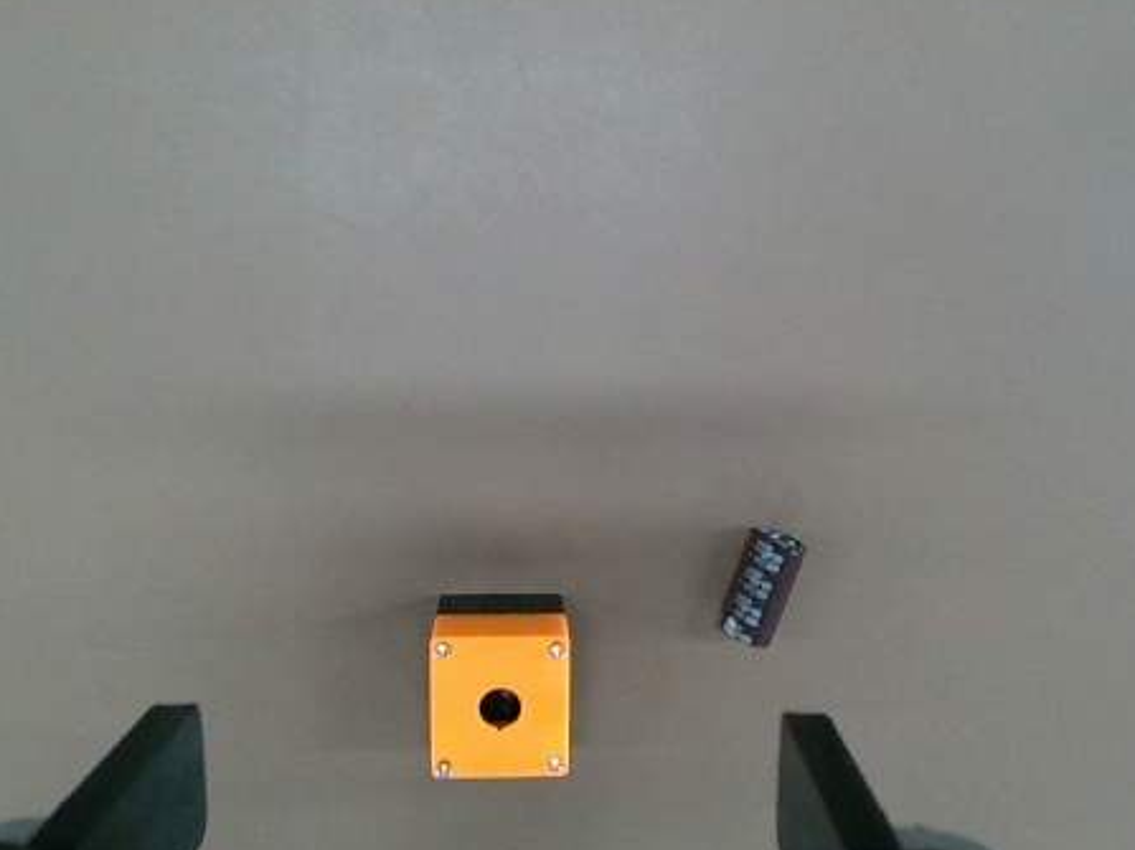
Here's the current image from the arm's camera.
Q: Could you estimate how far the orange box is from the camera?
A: Approximately 504 millimeters
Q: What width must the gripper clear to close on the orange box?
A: Approximately 72 millimeters
